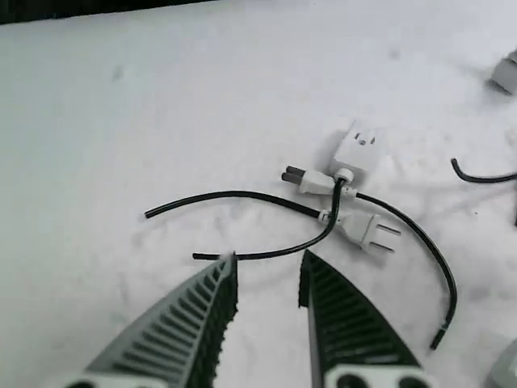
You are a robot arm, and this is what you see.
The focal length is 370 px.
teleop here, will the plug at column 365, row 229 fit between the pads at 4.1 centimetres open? yes
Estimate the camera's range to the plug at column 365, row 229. about 21.4 centimetres
